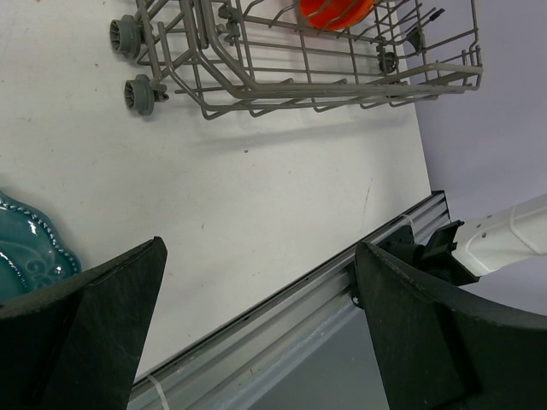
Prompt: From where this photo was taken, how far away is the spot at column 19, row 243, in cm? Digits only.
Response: 24.2

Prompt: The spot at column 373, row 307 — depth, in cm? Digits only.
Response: 12.4

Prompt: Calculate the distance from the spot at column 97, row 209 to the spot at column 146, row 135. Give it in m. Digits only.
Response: 0.084

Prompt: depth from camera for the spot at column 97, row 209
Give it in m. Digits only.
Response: 0.290

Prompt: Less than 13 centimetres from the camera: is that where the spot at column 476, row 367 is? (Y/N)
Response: Y

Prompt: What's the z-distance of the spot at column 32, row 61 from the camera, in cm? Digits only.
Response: 26.4

